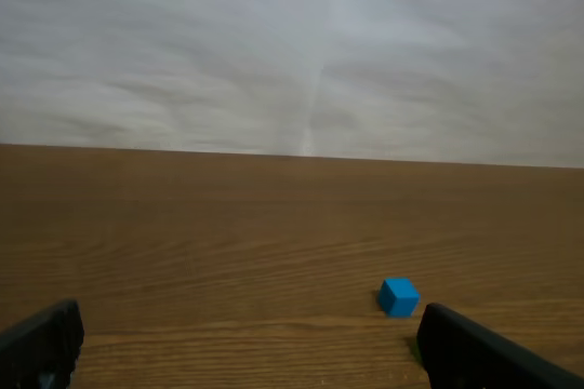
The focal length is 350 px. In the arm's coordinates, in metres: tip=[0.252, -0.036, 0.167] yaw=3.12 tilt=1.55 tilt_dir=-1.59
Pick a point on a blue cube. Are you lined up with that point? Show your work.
Blue cube: pixel (399, 297)
Spot straight below the gripper: below the picture
Gap right in the picture ≈ 0.156 m
Gap up in the picture ≈ 0.192 m
Picture right, in the arm's axes = (cos(yaw), sin(yaw)) = (cos(3.12), sin(3.12)) = (-1.000, 0.022)
Picture up, in the arm's axes = (-sin(yaw), cos(yaw)) = (-0.022, -1.000)
Move = gap right × picture right + gap up × picture up = 0.156 × (-1.000, 0.022) + 0.192 × (-0.022, -1.000) = (-0.160, -0.189) m
Target = tip + move = (0.252, -0.036) + (-0.160, -0.189) = (0.092, -0.225) m
Distance to move = √((-0.160)² + (-0.189)²) = 0.248 m
Lined up (within 0.02 m)? 0.248 ≥ 0.02, so no
